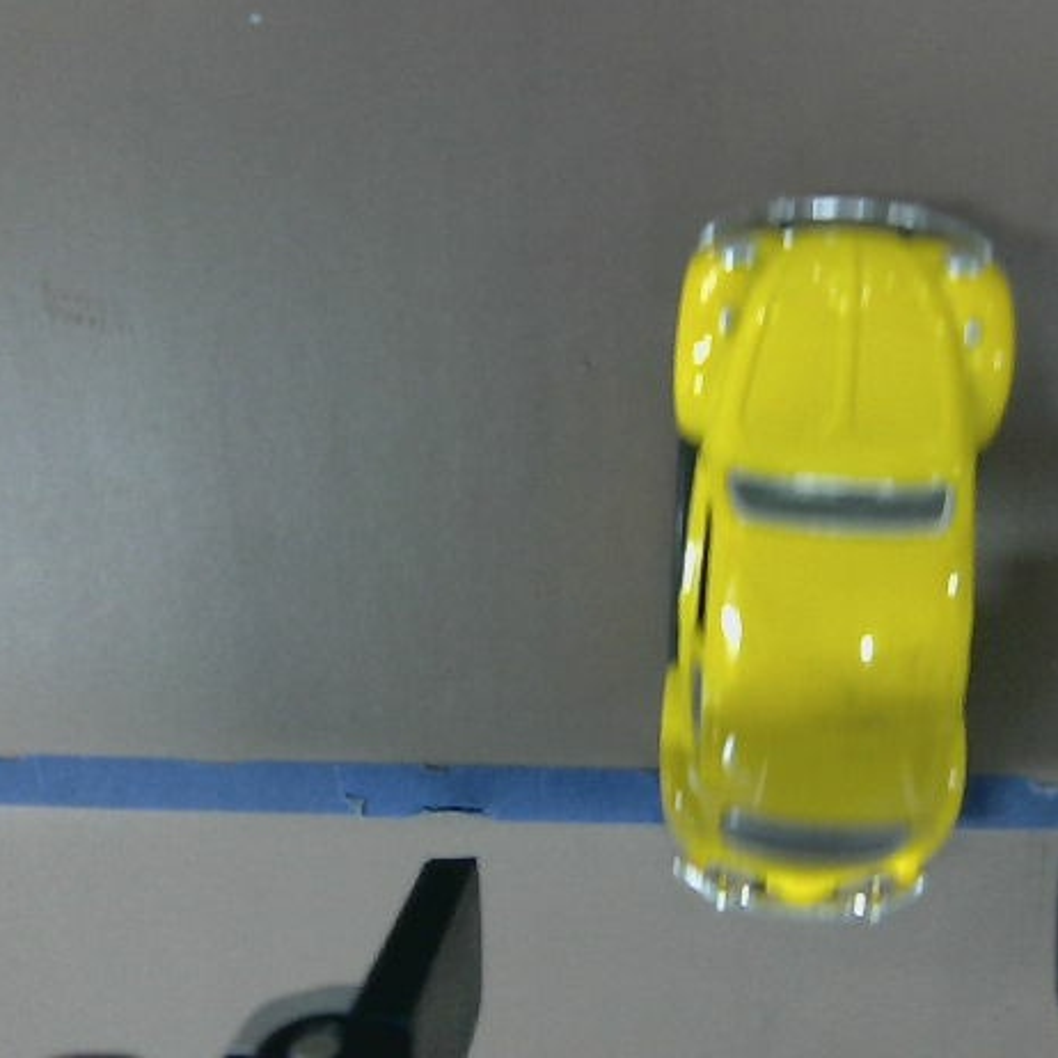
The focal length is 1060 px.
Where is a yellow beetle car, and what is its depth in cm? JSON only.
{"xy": [846, 349], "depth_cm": 13.8}
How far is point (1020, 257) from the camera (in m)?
0.16
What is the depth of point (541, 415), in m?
0.17
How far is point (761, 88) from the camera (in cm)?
16.2
